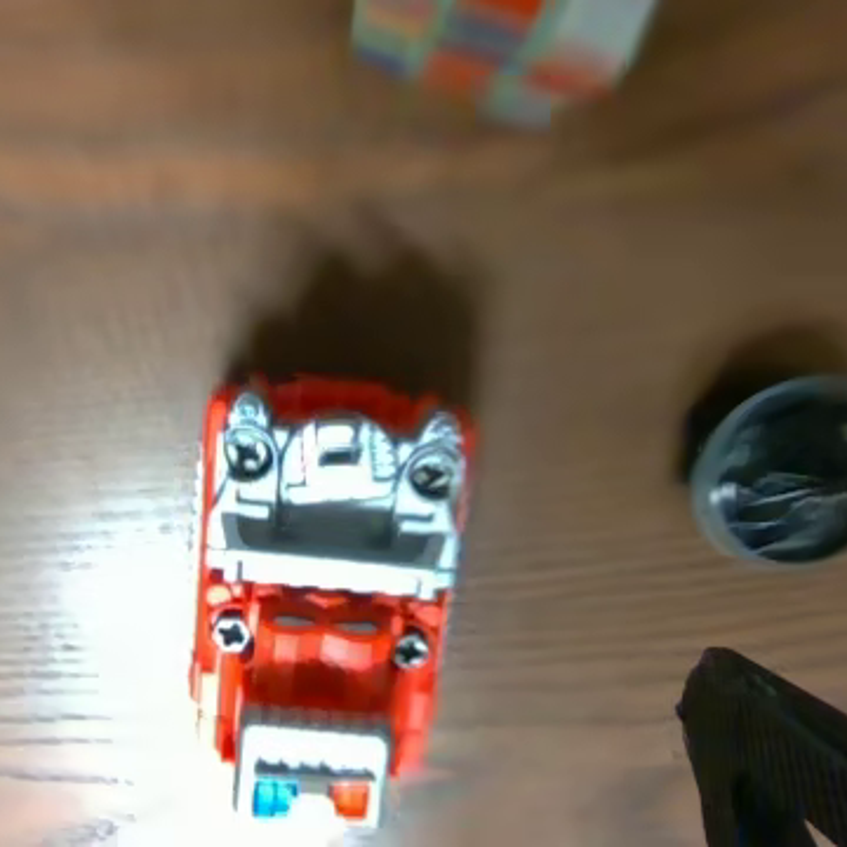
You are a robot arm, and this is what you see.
Going by the picture alone, is the truck at (325,591) up or down from the multicoloured cube at (511,45)? One word.
=> down
Imagine someone sliding the multicoloured cube at (511,45) over to the truck at (325,591). Right or left, in the image?
=> left
